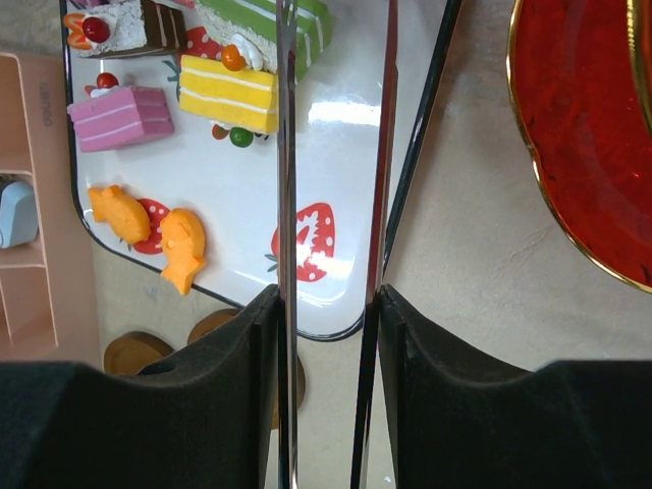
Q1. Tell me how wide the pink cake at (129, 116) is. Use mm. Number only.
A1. 36

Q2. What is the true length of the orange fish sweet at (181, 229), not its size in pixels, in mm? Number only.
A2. 63

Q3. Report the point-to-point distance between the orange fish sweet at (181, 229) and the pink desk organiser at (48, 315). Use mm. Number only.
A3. 202

